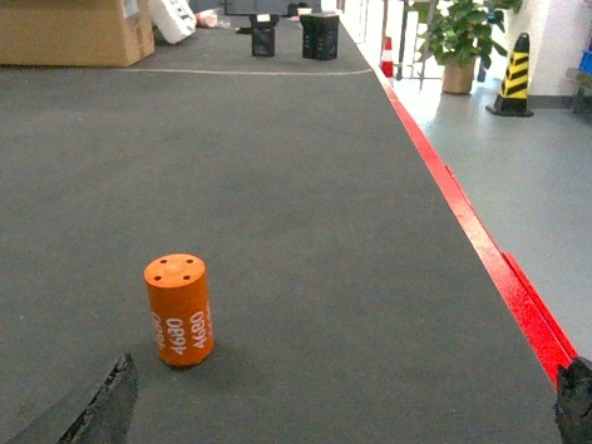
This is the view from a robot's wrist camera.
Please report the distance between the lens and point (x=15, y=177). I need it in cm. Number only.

73.7

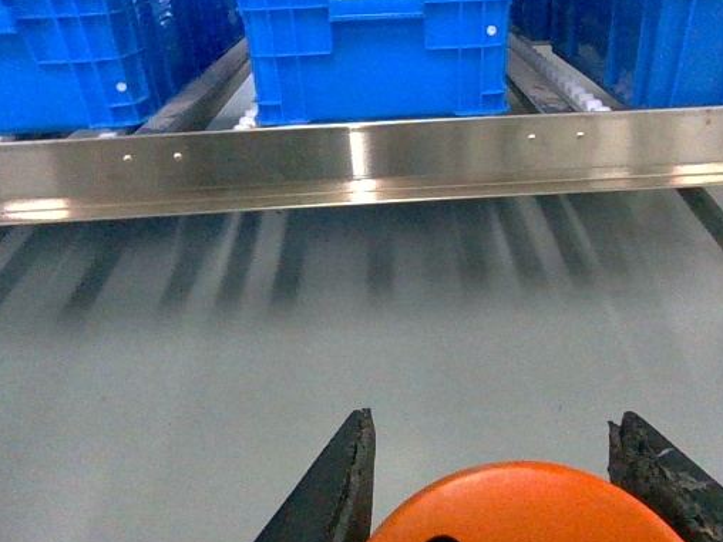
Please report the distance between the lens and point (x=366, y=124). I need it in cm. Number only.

66.4

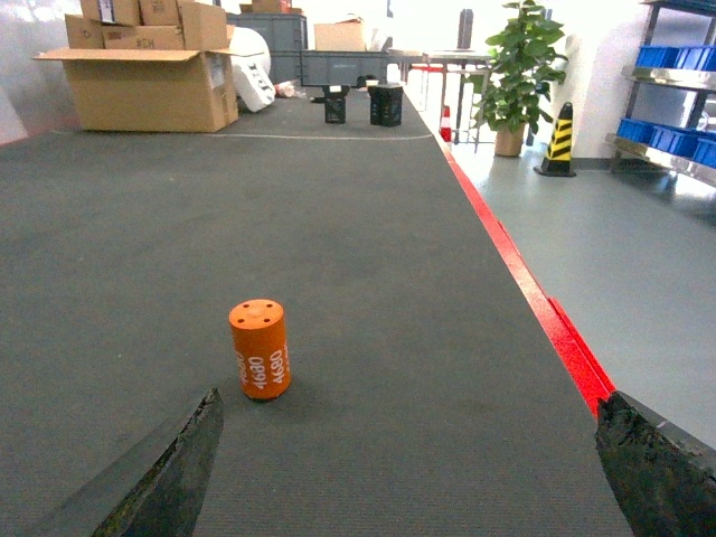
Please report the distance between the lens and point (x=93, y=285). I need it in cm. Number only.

57.1

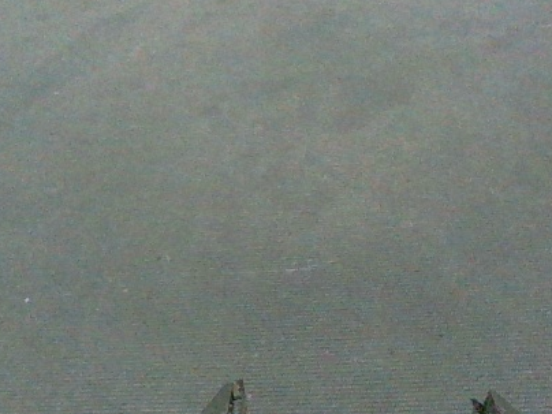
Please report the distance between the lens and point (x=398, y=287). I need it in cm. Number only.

31.4

